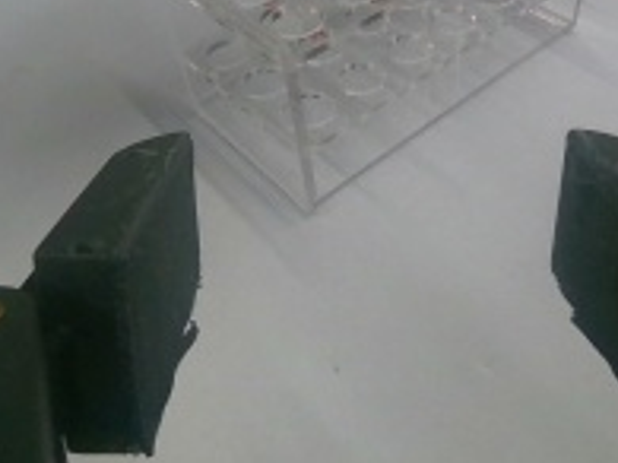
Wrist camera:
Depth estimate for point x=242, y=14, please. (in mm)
around 214 mm

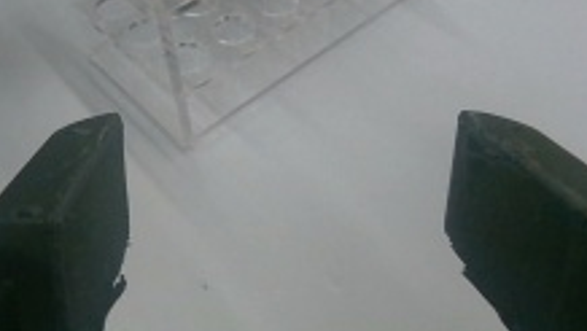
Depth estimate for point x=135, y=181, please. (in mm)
around 232 mm

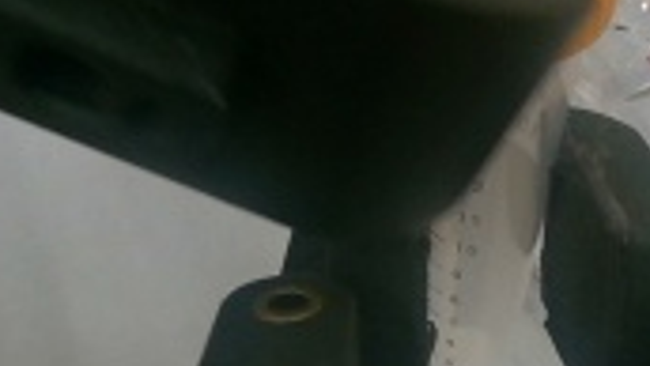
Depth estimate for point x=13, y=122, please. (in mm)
around 250 mm

